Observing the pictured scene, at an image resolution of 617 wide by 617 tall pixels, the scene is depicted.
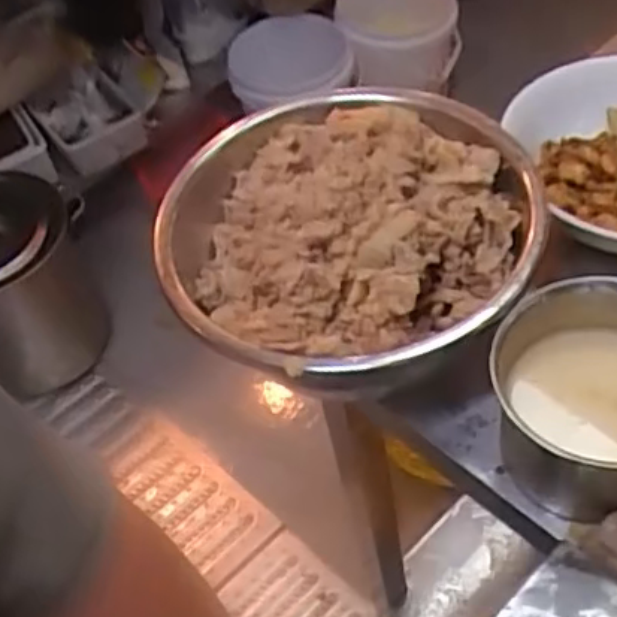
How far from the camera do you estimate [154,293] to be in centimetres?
203.9

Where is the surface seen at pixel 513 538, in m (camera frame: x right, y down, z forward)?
(0.274, 0.309, 1.122)

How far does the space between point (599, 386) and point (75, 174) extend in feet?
3.989

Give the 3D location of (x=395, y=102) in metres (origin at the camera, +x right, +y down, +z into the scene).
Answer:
(0.065, -0.154, 0.647)

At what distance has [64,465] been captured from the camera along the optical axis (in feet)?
1.090

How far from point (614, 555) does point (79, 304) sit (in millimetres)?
1060

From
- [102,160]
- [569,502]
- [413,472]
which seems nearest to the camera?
[569,502]

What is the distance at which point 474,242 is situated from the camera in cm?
60.2

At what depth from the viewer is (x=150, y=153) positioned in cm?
171.4

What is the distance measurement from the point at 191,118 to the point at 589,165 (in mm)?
1078

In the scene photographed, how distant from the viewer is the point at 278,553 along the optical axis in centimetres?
138.7

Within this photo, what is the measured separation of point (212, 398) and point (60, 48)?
82.6cm

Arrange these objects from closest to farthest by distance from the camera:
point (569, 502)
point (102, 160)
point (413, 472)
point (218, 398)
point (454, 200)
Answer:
point (569, 502) → point (454, 200) → point (413, 472) → point (102, 160) → point (218, 398)

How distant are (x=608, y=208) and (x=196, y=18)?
117.9cm

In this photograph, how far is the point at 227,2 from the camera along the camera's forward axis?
163.8 cm

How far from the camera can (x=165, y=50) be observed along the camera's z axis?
1686 mm

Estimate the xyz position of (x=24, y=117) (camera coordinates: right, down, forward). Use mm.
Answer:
(-493, -332, 1564)

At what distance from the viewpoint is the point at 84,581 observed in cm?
34.0

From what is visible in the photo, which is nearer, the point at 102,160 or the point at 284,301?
the point at 284,301

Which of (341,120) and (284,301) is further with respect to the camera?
(341,120)

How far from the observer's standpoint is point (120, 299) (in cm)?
211.7

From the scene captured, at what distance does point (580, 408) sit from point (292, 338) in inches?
7.71

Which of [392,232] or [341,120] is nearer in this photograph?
[392,232]
